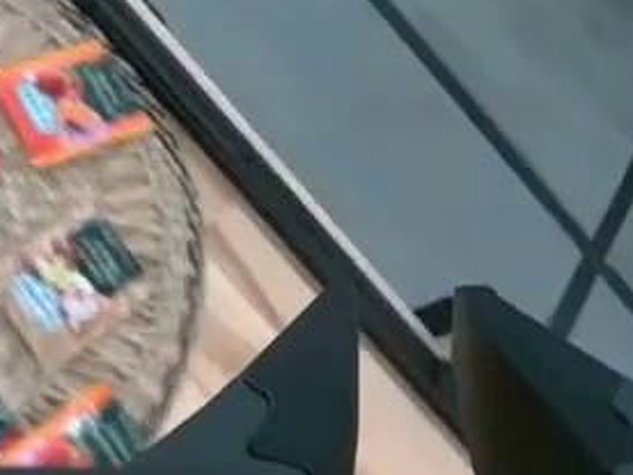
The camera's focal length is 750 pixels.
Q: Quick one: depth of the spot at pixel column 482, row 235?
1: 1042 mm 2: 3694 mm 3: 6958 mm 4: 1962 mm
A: 4
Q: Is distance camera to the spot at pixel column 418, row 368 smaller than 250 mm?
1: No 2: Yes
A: 1
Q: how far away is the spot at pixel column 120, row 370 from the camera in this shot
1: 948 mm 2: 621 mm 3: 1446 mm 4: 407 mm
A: 4
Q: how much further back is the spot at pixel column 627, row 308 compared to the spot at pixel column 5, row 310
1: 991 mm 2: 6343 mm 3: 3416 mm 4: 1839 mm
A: 4
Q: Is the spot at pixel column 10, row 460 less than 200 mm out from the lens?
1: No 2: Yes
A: 1
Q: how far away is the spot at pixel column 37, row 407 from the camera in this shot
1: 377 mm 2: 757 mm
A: 1
